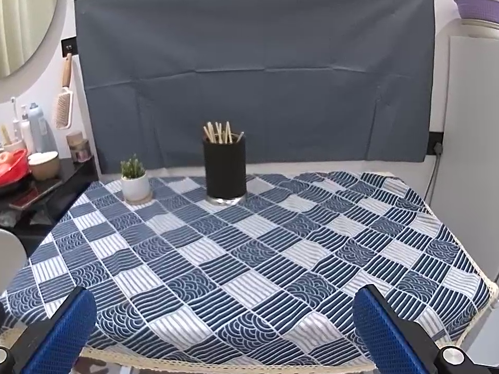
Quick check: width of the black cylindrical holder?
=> 10.0 centimetres
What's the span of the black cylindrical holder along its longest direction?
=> 14.9 centimetres
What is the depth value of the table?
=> 61.5 centimetres
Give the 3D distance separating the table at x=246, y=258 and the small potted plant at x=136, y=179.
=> 37.6 centimetres
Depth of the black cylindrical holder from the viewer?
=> 78.7 centimetres
